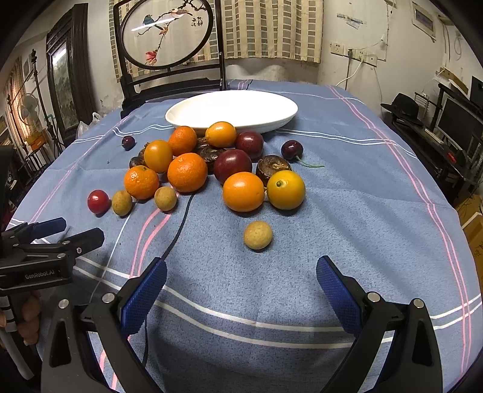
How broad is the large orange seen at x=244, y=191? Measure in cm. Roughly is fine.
4 centimetres
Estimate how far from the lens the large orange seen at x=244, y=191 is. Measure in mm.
159 millimetres
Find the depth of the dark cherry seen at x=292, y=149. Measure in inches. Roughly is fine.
9 inches
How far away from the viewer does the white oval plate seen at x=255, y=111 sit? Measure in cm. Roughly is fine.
37 centimetres
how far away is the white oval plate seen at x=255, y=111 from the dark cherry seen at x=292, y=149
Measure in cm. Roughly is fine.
20 centimetres
